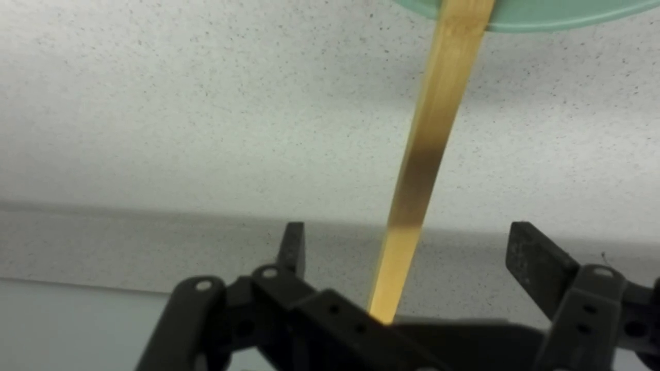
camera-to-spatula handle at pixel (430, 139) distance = 142 millimetres
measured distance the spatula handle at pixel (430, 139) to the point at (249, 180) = 314 millimetres
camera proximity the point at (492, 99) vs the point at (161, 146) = the point at (492, 99)
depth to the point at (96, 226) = 567 millimetres
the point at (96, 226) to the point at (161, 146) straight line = 269 millimetres
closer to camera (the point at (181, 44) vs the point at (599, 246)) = the point at (181, 44)
